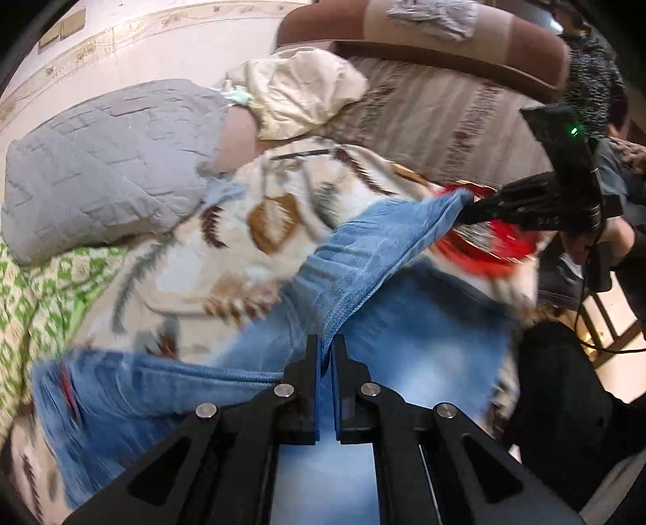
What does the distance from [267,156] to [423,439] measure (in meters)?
0.649

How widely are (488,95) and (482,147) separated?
0.152m

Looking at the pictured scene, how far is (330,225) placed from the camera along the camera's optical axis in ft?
1.232

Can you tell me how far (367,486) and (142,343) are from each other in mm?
305

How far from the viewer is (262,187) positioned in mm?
471

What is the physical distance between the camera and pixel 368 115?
543mm

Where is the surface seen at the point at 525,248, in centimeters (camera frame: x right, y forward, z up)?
(34.7, 31.5, 5.0)

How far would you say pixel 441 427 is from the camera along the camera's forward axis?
0.179ft

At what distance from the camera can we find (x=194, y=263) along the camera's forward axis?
344 mm

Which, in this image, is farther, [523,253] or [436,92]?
[436,92]

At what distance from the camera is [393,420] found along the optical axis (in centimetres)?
6.0

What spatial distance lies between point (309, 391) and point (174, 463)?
0.164ft

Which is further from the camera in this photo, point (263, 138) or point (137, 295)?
point (263, 138)

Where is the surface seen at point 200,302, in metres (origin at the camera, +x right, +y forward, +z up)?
(-0.158, 0.297, -0.031)

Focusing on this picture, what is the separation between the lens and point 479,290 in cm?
29.2

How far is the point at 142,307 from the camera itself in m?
0.290

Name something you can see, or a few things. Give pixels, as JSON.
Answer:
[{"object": "blue pants", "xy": [375, 242]}]

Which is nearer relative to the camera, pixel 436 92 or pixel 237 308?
pixel 237 308
